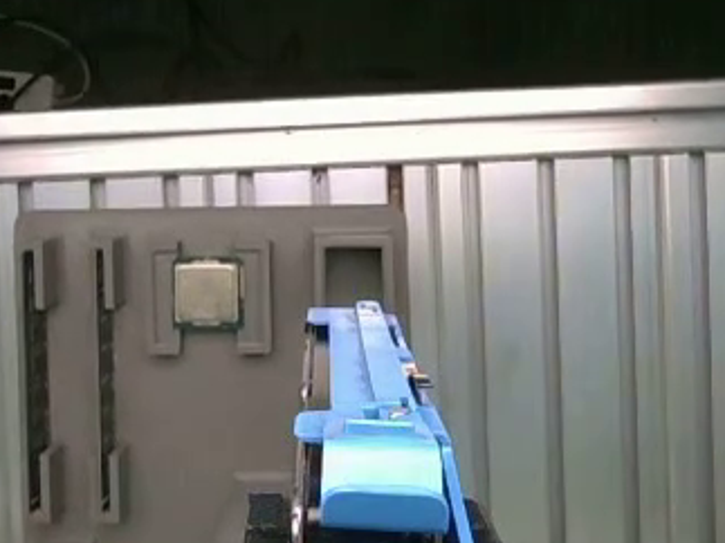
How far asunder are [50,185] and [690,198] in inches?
13.37

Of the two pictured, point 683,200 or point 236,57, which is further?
point 236,57

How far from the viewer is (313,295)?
1.524ft

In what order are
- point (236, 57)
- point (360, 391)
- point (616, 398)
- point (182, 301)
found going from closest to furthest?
point (360, 391) < point (182, 301) < point (616, 398) < point (236, 57)

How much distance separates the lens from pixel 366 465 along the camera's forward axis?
12.7 centimetres

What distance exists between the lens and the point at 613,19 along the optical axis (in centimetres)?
129.0

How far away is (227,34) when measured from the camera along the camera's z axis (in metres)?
1.267

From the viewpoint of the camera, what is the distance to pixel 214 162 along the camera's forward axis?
0.466 meters

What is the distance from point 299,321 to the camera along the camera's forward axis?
46.7 cm

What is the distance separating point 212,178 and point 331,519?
0.361 m

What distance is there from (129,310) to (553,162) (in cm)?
23.6

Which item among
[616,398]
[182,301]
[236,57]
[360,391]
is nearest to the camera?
[360,391]

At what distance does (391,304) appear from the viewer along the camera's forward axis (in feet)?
1.413

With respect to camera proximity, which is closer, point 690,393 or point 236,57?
point 690,393

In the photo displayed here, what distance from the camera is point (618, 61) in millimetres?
1298

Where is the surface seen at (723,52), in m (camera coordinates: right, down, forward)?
(0.530, -0.322, 1.304)

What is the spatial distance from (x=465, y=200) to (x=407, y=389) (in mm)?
321

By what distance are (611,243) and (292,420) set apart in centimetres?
19.2

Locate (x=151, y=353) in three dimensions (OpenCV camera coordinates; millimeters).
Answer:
(-109, 42, 459)

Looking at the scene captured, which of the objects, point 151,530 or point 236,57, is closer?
point 151,530

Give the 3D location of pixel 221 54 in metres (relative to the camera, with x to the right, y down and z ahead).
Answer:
(-0.207, -0.317, 1.270)

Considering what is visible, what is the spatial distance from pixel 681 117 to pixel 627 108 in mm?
29

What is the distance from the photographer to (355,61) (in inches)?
50.33
